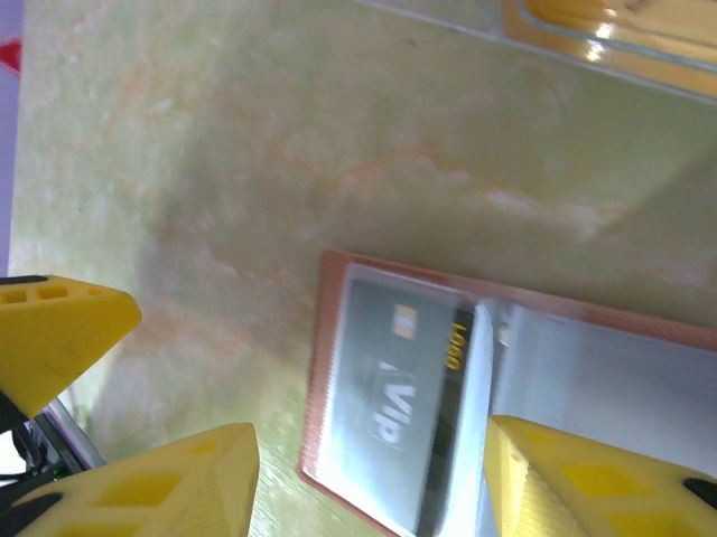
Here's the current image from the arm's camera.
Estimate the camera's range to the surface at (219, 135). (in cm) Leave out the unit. 23.8
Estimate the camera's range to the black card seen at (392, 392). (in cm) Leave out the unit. 16.0
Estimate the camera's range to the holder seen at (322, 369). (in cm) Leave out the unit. 18.6
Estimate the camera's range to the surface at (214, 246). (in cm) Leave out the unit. 24.2
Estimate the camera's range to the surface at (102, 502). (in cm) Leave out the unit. 6.4
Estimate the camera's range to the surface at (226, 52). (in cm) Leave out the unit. 23.3
